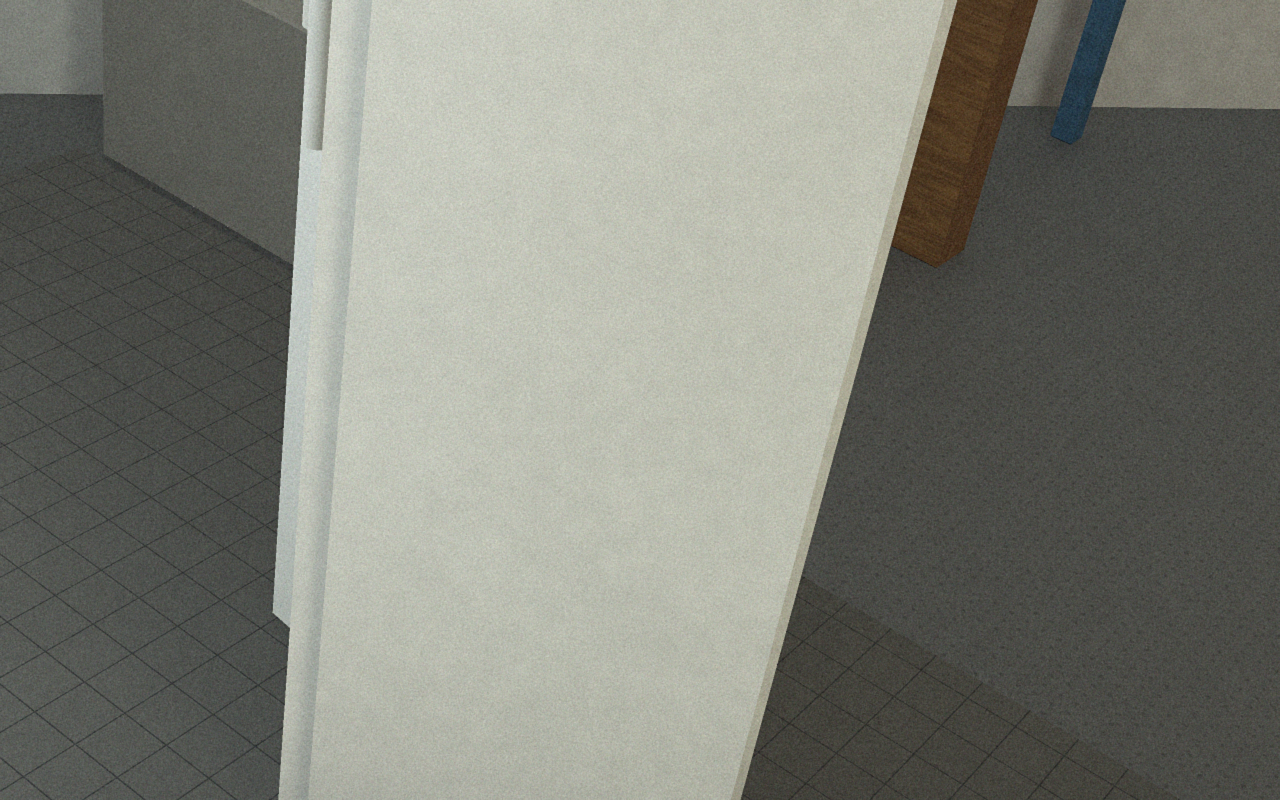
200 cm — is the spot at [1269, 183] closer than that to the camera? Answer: No
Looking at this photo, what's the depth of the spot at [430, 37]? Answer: Approx. 54.3 cm
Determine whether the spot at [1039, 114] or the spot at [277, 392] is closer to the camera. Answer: The spot at [277, 392]
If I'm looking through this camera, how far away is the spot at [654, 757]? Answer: Approx. 67.7 cm
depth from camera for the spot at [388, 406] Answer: Approx. 61.8 cm
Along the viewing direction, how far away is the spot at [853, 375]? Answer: Approx. 58.0 cm
